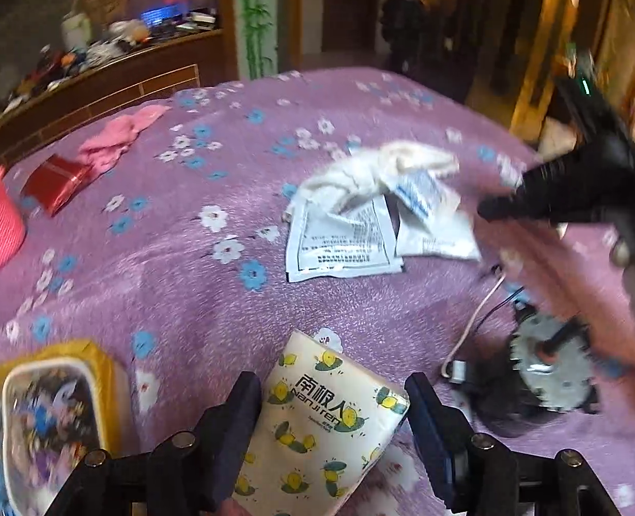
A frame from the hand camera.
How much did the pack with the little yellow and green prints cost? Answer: Can't tell from the photo.
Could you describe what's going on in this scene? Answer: A pair of black gripper jaws is at a patterned pack on a purple floral cloth. Around it lie white packets, a motor-like part with wires, a yellow-edged box with cartoon figures, and some pink and red items. A cluttered counter and a doorway area are in the background.
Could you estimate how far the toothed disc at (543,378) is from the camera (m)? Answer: 0.12
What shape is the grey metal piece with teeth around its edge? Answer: Round, like a gear.
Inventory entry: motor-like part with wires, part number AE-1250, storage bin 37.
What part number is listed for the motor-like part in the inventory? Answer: The listed part number is AE-1250.
